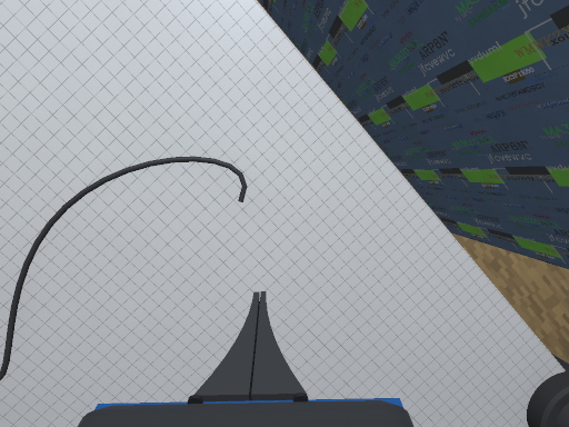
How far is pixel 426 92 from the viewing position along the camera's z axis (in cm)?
60.7

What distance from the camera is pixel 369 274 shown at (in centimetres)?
30.2

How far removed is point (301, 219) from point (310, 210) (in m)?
0.012

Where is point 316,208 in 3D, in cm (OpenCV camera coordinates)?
(3.0, -0.5, 28.9)

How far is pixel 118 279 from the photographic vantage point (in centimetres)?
28.1

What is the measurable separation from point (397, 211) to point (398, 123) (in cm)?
57.6

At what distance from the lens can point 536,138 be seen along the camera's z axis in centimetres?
47.5

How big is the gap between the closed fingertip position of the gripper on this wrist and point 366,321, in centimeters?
17.9

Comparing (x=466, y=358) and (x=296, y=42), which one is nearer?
(x=466, y=358)

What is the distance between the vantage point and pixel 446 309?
1.032ft

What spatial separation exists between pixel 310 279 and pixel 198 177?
142 millimetres

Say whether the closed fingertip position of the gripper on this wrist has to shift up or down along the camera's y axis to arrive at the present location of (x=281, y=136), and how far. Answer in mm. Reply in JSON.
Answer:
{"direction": "up", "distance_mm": 116}

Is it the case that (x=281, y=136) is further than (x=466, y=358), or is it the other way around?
(x=466, y=358)

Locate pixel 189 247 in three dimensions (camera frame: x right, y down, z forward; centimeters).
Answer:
(-8.7, 3.1, 28.3)

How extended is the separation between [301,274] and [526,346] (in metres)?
0.257

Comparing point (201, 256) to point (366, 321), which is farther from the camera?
point (366, 321)

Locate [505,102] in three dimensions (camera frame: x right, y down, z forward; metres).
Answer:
(0.338, -0.169, 0.472)

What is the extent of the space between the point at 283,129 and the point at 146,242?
0.161 metres

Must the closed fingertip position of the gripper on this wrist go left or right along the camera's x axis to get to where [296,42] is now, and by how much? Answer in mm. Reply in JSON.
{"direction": "right", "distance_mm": 48}

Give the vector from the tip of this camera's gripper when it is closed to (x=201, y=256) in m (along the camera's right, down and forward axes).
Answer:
(-0.063, -0.007, 0.115)

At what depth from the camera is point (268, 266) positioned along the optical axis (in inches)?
11.50

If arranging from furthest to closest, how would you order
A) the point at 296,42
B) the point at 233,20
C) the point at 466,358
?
the point at 296,42
the point at 466,358
the point at 233,20

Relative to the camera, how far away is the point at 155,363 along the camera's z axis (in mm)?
295

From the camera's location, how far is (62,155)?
0.263 meters

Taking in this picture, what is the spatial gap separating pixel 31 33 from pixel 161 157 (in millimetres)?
138

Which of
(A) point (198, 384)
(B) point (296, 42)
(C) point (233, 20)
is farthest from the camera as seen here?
(B) point (296, 42)

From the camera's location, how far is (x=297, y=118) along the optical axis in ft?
0.908
